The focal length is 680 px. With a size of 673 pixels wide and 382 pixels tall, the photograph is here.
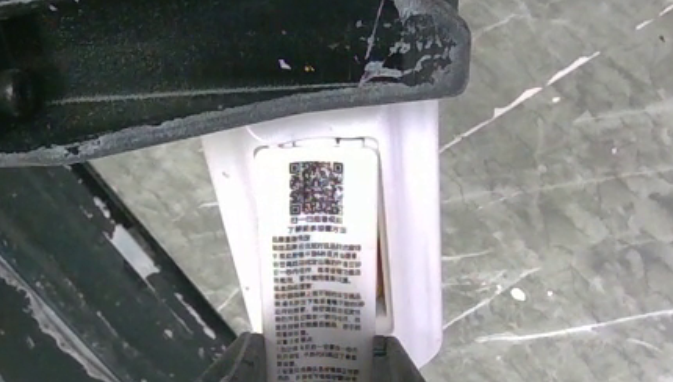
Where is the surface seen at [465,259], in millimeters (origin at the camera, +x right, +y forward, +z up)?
(63, 329, -33)

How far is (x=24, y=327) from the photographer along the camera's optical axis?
1.163 feet

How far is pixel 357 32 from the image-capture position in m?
0.111

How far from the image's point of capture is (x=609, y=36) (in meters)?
0.290

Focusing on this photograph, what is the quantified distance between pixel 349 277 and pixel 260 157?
0.100 feet

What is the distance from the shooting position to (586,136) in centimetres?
30.5

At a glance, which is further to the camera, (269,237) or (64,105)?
(269,237)

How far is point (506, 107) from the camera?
0.303 m

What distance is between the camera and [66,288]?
13.69 inches

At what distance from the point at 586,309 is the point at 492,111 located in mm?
113

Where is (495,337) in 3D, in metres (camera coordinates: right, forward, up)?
(0.082, 0.344, -0.075)

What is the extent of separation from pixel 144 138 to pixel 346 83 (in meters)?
0.034

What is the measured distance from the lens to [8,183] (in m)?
0.330

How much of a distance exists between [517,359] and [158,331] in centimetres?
18.9

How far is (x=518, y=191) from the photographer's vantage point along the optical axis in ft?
1.037

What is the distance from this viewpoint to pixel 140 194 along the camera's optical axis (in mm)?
329

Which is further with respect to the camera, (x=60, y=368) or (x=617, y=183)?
(x=60, y=368)

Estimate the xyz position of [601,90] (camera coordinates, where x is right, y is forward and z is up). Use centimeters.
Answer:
(11.5, 29.8, 4.3)

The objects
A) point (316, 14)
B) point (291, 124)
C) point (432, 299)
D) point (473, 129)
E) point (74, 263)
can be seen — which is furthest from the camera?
point (74, 263)

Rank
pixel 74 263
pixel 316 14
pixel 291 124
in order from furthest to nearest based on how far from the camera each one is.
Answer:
pixel 74 263 > pixel 291 124 > pixel 316 14

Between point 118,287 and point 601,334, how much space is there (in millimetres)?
249

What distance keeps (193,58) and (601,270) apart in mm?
270
